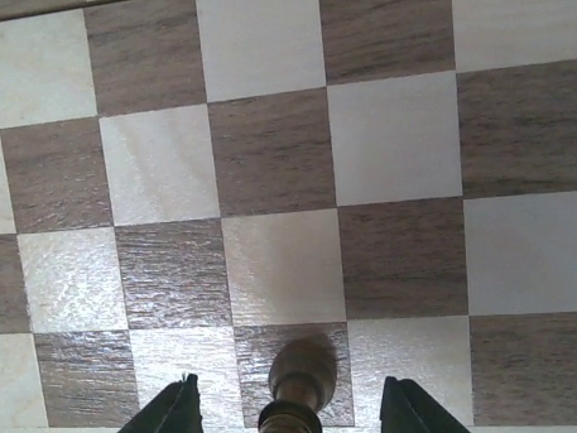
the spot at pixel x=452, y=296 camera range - 4.9 inches
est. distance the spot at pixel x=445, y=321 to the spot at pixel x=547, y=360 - 1.0 inches
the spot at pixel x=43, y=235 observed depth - 5.4 inches
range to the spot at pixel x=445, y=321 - 4.9 inches
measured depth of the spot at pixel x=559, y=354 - 4.8 inches
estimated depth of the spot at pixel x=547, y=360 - 4.8 inches
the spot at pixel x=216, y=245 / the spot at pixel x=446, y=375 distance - 2.7 inches
